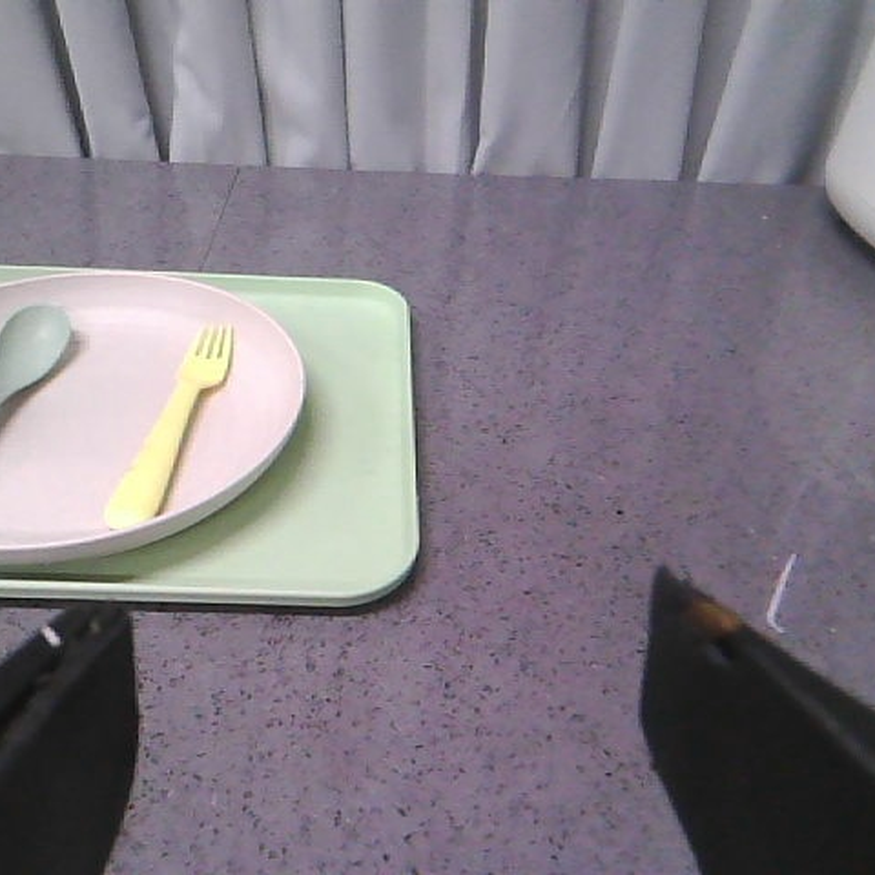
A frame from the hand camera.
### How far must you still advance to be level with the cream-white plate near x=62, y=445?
311 millimeters

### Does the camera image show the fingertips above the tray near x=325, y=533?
no

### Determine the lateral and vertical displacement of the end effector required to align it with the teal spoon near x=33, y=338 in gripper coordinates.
left: 193 millimeters, then down: 66 millimeters

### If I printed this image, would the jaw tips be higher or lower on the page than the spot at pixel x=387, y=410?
lower

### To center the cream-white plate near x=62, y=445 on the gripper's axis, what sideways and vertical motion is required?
left: 155 millimeters, then down: 98 millimeters

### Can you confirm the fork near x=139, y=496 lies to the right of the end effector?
no

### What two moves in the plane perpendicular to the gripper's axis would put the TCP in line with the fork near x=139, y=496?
left: 110 millimeters, then down: 109 millimeters

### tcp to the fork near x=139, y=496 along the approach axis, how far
276 millimeters

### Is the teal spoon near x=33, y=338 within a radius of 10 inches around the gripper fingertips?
no

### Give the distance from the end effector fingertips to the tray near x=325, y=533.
284 millimeters

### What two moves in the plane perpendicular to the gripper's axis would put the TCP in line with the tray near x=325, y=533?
left: 23 millimeters, then down: 118 millimeters

